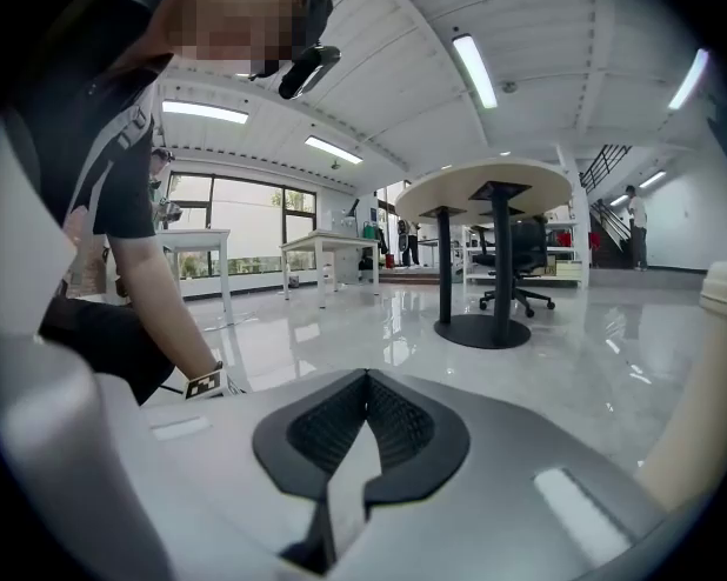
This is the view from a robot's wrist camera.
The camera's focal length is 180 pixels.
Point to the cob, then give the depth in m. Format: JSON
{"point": null, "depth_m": null}

